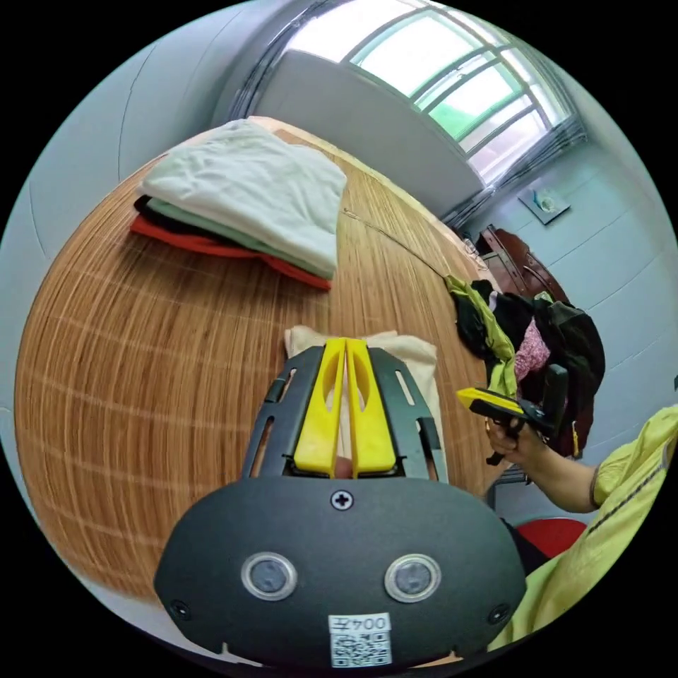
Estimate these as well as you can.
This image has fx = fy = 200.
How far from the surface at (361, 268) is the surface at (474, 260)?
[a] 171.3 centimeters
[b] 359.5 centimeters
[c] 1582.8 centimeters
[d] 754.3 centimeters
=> a
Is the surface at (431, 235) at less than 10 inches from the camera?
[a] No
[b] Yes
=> a
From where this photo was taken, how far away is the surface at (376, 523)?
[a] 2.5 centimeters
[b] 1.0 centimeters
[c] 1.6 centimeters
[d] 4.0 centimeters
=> d
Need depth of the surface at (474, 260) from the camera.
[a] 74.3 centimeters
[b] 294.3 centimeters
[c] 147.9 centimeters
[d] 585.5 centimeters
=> c
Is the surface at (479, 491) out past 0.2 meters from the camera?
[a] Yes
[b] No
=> a
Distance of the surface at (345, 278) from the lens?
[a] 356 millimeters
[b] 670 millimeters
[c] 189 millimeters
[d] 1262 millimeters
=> a
